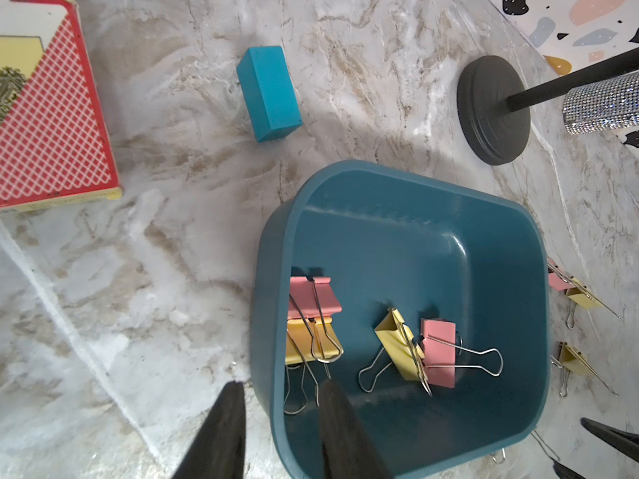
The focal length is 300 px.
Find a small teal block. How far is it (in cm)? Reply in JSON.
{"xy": [263, 70], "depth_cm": 19.2}
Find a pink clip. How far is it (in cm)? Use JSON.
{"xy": [304, 289], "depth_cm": 20.8}
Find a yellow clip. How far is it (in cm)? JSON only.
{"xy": [392, 338], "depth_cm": 23.3}
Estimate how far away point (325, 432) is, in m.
0.07
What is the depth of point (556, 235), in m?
0.40
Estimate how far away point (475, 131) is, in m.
0.31
